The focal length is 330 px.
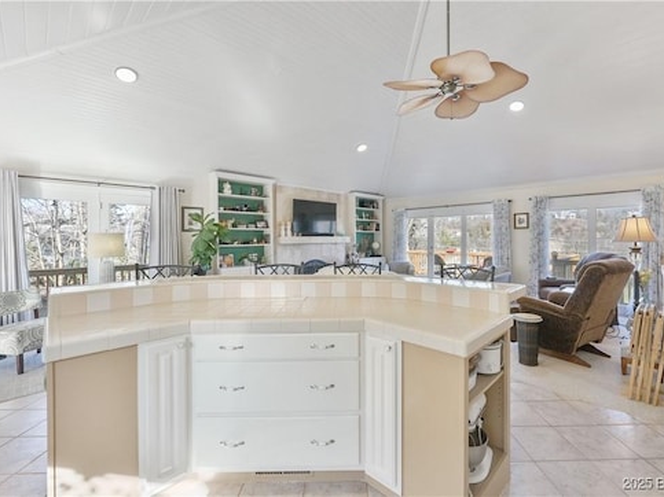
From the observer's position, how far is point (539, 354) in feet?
12.0

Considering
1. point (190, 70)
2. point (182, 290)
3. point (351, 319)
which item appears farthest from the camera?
point (190, 70)

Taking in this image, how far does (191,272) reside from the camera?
4871 millimetres

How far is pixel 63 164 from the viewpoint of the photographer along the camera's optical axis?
4.53 metres

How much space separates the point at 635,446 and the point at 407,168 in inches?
207

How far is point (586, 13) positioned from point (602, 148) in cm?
257

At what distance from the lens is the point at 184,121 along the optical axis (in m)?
4.26

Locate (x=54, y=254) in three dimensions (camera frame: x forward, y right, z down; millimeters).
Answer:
(4558, -3631, 83)

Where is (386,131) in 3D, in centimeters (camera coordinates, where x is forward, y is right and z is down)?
(519, 88, -184)

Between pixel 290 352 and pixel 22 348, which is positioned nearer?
pixel 290 352

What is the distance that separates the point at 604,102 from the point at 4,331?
272 inches

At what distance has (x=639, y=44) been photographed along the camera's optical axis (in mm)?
3015

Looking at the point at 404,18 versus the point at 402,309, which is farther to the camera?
the point at 404,18

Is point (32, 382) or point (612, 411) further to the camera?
point (32, 382)

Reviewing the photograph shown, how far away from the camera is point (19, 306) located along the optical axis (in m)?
3.77

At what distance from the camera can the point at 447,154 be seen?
5.63 m

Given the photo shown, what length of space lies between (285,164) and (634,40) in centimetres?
462

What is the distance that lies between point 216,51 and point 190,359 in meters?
2.97

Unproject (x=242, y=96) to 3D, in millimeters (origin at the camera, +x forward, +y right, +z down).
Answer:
(3970, -1039, -1783)

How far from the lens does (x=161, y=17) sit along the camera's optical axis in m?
2.85

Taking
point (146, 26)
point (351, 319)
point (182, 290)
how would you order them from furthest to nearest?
point (146, 26), point (182, 290), point (351, 319)

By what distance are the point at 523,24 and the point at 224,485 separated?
4.22 metres

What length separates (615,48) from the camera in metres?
3.11
